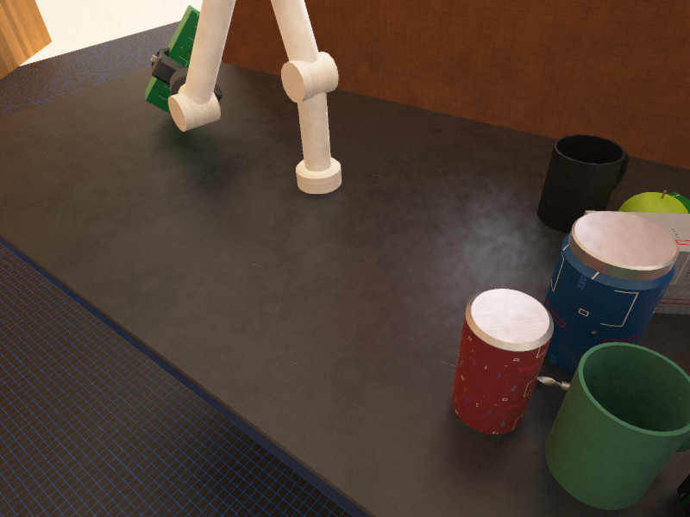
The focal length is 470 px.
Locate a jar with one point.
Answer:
(606,283)

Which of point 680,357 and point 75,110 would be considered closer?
point 680,357

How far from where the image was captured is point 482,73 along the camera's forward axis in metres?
1.000

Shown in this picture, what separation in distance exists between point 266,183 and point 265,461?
709mm

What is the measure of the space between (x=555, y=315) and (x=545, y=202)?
25.1cm

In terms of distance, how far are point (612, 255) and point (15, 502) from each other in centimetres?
132.5

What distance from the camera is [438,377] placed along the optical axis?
1.543ft

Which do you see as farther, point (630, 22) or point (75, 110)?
point (75, 110)

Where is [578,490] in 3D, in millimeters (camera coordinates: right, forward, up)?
(182, 370, -181)

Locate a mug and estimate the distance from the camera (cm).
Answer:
[580, 178], 58.9 cm

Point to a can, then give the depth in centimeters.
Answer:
[499, 359], 35.4 centimeters

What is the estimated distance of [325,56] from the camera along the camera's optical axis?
0.649 metres

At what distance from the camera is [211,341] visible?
521mm

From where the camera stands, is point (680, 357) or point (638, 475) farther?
point (680, 357)

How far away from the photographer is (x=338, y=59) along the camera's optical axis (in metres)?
1.208

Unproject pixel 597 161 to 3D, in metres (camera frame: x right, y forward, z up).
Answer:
(0.342, 0.643, 0.132)

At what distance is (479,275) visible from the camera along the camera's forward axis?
1.914 ft

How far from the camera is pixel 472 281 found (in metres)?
0.576

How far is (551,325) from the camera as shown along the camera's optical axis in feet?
1.178

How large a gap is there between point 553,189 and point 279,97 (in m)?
0.672
